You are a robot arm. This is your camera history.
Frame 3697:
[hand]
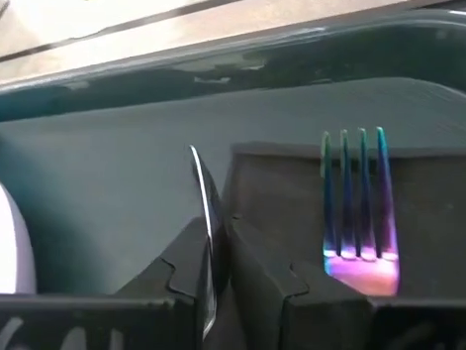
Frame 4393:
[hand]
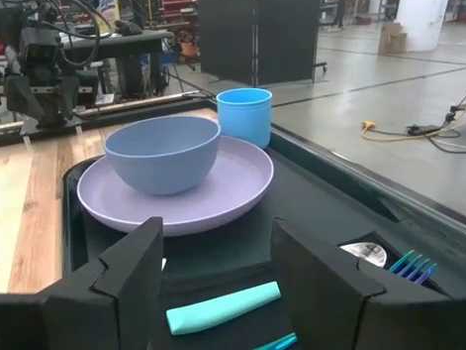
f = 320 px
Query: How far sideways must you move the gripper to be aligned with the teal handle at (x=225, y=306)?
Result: right: 20 mm
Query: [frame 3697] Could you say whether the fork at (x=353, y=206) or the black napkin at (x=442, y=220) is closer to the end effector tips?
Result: the fork
